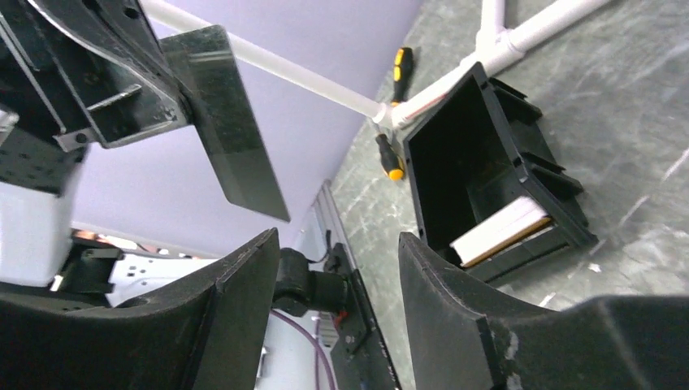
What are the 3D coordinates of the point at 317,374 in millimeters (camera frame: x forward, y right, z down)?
(594, -57, 307)

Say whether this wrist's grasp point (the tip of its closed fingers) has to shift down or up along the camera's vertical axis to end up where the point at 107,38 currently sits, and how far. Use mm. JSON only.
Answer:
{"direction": "up", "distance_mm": 98}

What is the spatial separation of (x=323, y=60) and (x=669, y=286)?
0.582 metres

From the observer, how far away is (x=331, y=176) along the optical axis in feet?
2.614

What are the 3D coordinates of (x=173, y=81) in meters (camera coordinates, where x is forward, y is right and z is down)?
(0.170, -0.086, -0.054)

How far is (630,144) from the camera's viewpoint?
0.869 ft

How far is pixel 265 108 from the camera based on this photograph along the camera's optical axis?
67.4 centimetres

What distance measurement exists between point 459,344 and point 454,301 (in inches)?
0.43

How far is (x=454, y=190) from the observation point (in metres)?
0.391

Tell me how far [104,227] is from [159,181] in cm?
17.3

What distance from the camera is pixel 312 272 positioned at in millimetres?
557

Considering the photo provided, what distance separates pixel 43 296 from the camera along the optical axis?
0.421 metres

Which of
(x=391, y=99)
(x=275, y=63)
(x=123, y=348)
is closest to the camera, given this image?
(x=123, y=348)

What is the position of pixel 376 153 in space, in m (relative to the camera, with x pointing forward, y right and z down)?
(0.630, 0.046, -0.072)

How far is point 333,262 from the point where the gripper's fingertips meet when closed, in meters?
0.495

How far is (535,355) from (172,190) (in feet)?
2.555

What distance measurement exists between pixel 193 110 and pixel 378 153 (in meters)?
0.473

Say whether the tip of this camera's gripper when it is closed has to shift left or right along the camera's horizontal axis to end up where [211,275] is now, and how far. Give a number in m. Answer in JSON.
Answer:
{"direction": "left", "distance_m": 0.032}

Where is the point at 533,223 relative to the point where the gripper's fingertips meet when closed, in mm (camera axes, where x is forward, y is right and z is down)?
(110, 141, 4)

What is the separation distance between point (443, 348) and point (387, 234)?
1.501ft

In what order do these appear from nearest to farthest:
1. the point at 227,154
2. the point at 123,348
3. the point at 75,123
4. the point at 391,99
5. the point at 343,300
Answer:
the point at 123,348 < the point at 227,154 < the point at 75,123 < the point at 343,300 < the point at 391,99

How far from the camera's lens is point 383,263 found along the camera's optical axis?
51.8 cm

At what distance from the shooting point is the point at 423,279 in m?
0.097

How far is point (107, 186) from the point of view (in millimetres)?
685

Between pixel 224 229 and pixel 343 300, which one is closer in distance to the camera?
pixel 343 300

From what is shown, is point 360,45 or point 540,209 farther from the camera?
point 360,45
